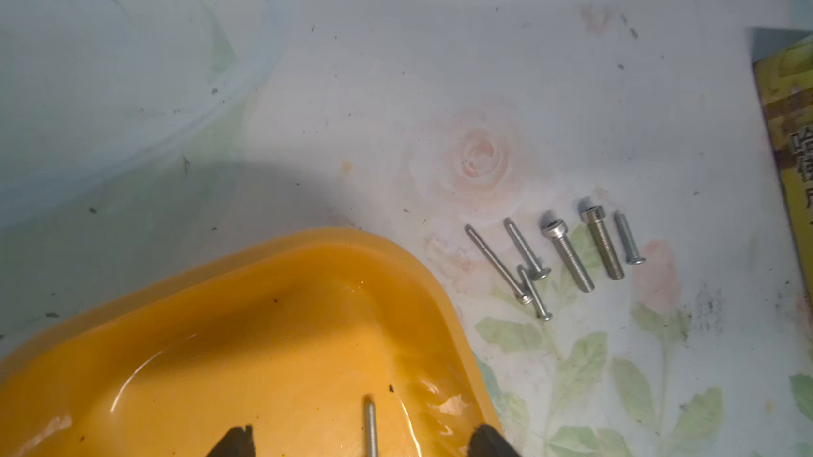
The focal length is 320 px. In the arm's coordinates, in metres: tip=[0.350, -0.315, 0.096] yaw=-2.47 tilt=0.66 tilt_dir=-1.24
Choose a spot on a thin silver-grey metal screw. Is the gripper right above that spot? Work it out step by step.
Thin silver-grey metal screw: pixel (555, 228)
Where the gripper would land: (322, 372)
Error right in the picture ≈ 0.151 m
Error up in the picture ≈ 0.077 m
Picture right, in the arm's axes = (cos(yaw), sin(yaw)) = (cos(-2.47), sin(-2.47)) = (-0.783, -0.622)
Picture up, in the arm's axes = (-sin(yaw), cos(yaw)) = (0.622, -0.783)
Move = error right × picture right + error up × picture up = 0.151 × (-0.783, -0.622) + 0.077 × (0.622, -0.783) = (-0.070, -0.154) m
Goal = tip + move = (0.350, -0.315) + (-0.070, -0.154) = (0.280, -0.469) m
Length of the move = √((-0.070)² + (-0.154)²) = 0.169 m
Lined up (within 0.02 m)? 0.169 ≥ 0.02, so no
